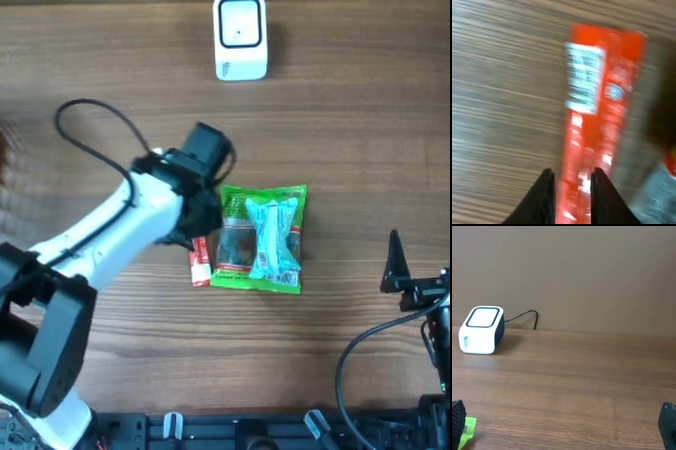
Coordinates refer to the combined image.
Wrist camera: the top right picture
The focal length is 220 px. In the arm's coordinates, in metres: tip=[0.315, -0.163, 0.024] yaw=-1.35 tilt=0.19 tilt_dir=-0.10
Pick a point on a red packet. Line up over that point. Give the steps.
Red packet: at (598, 108)
Spot straight below the gripper: (570, 155)
Gap right in the image ≈ 0.014 m
Gap up in the image ≈ 0.026 m
Image right, in the arm's axes = (cos(yaw), sin(yaw)) = (cos(-1.35), sin(-1.35)) = (0.219, -0.976)
Image up, in the arm's axes = (-sin(yaw), cos(yaw)) = (0.976, 0.219)
Move = gap right × image right + gap up × image up = 0.014 × (0.219, -0.976) + 0.026 × (0.976, 0.219) = (0.028, -0.008) m
New position = tip + move = (0.315, -0.163) + (0.028, -0.008) = (0.343, -0.171) m
Distance to move = √(0.028² + (-0.008)²) = 0.029 m
Lined up already (within 0.02 m)? 0.029 ≥ 0.02, so no
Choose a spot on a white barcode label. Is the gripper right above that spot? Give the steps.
White barcode label: at (584, 77)
Spot straight below the gripper: (570, 155)
Gap right in the image ≈ 0.007 m
Gap up in the image ≈ 0.040 m
Image right, in the arm's axes = (cos(yaw), sin(yaw)) = (cos(-1.35), sin(-1.35)) = (0.219, -0.976)
Image up, in the arm's axes = (-sin(yaw), cos(yaw)) = (0.976, 0.219)
Move = gap right × image right + gap up × image up = 0.007 × (0.219, -0.976) + 0.040 × (0.976, 0.219) = (0.041, 0.002) m
New position = tip + move = (0.315, -0.163) + (0.041, 0.002) = (0.356, -0.161) m
Distance to move = √(0.041² + 0.002²) = 0.041 m
Lined up (within 0.02 m)? 0.041 ≥ 0.02, so no
